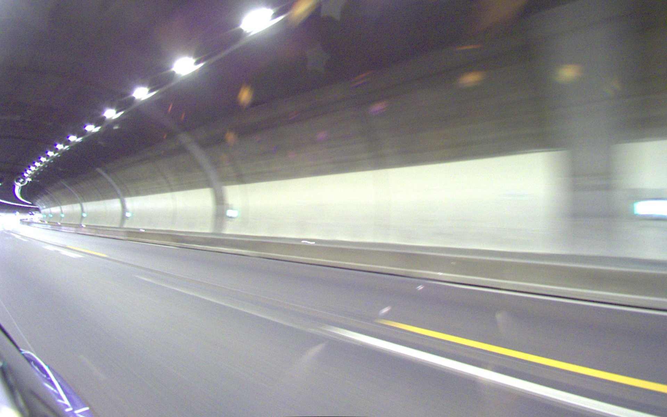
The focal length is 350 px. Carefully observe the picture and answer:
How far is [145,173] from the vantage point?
95.9 feet

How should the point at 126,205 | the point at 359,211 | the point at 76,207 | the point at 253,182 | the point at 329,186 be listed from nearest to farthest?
the point at 359,211
the point at 329,186
the point at 253,182
the point at 126,205
the point at 76,207

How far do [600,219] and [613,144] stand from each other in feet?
6.51

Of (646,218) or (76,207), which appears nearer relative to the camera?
(646,218)

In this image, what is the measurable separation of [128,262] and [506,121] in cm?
1209

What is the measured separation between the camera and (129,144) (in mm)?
26049

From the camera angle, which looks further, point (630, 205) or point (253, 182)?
point (253, 182)

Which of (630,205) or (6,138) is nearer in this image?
(630,205)

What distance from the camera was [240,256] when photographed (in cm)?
1080

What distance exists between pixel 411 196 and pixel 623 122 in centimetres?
652

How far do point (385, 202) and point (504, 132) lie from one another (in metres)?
5.10

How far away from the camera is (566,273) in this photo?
5671 mm

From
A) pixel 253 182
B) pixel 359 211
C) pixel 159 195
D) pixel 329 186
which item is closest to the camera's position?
pixel 359 211

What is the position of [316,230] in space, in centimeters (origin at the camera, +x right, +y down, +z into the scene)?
(-54, 109, 1663)

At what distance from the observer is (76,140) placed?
28.5 meters

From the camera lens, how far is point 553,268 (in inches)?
229

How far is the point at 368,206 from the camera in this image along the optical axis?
1483 cm

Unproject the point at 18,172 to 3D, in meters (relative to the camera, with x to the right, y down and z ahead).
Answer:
(-48.24, -5.21, 53.94)

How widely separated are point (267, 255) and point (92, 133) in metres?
23.4

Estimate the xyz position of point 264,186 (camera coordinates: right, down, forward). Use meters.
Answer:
(-3.61, -1.13, 19.56)

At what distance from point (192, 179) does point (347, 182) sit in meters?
14.0

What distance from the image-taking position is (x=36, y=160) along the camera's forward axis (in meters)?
40.9

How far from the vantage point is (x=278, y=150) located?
690 inches
